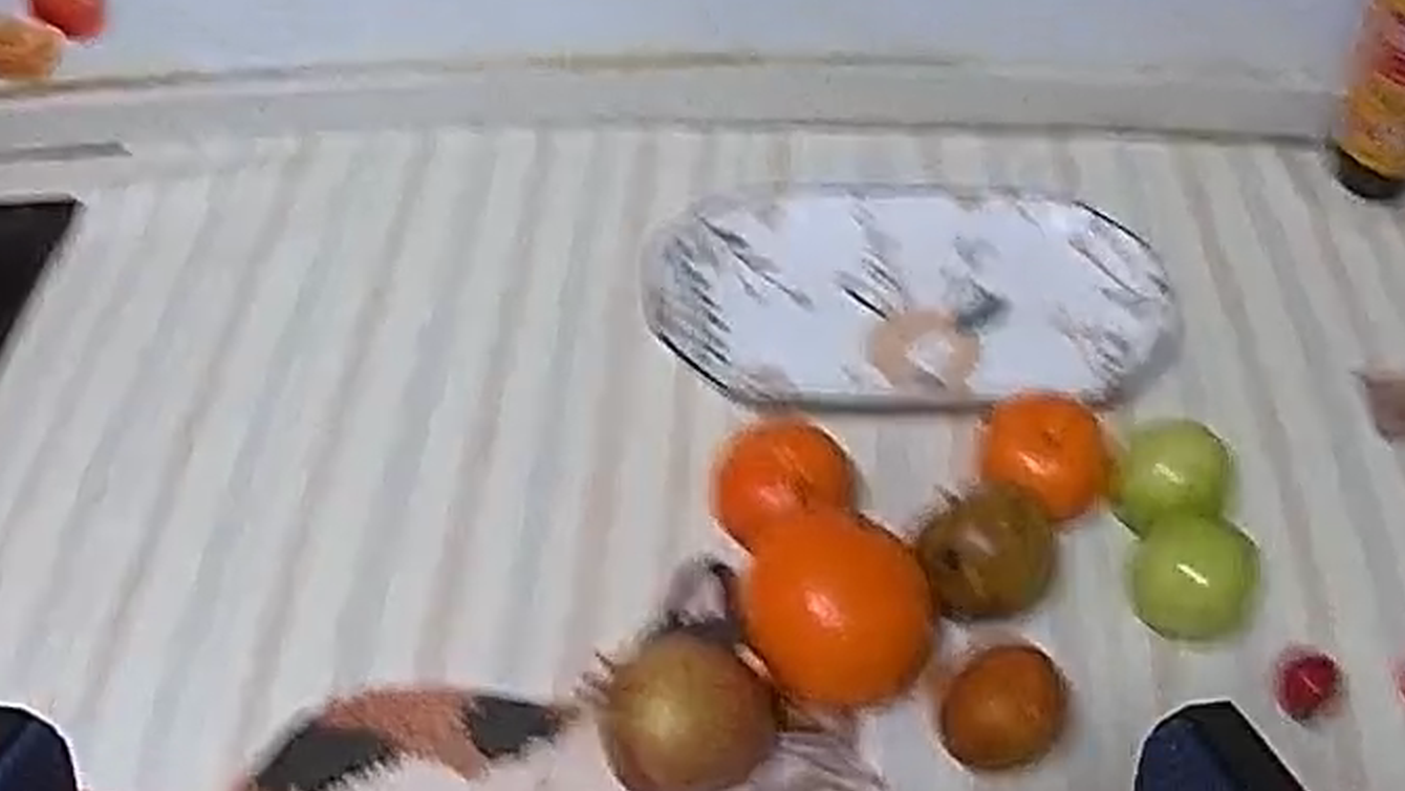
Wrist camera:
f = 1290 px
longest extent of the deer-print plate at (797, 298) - 29.2 centimeters
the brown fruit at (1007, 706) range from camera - 48.0 centimeters
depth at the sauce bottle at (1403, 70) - 66.5 centimeters
